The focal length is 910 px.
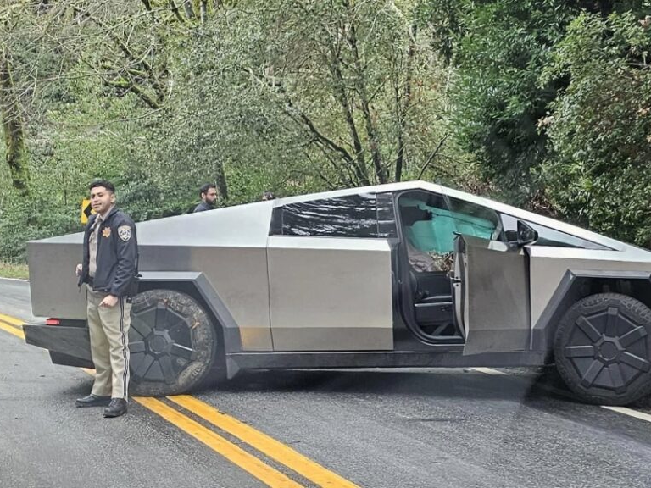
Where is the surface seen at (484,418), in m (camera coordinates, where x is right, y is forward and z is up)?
(1.09, 6.25, -1.20)

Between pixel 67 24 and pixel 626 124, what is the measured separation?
53.7ft

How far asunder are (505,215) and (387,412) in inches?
70.5

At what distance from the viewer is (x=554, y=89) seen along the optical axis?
11.9 meters

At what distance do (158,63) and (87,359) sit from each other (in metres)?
16.4

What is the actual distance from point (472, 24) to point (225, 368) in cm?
764

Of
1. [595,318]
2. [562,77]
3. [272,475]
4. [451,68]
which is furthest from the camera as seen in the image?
[451,68]

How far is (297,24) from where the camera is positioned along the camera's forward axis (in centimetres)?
1618

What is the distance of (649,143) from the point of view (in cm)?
849

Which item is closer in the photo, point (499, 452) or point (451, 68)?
point (499, 452)

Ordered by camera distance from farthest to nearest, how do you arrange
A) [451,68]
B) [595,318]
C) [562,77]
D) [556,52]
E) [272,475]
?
[451,68]
[562,77]
[556,52]
[595,318]
[272,475]

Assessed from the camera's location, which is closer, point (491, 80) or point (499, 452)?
point (499, 452)

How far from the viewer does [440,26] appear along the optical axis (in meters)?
14.6

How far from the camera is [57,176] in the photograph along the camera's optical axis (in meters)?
27.0

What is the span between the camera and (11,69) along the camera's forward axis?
2288cm

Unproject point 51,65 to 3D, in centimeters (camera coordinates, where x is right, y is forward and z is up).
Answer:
(-670, 2254, 436)

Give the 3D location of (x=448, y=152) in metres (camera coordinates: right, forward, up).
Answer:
(2.38, 17.57, 1.76)

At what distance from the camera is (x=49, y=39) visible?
21.7 metres

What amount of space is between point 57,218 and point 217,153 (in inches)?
479

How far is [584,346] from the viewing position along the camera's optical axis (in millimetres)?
6565

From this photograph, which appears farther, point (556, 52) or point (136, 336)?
point (556, 52)

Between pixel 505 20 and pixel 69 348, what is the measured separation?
7.72m

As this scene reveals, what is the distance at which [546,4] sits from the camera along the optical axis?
11.6 meters
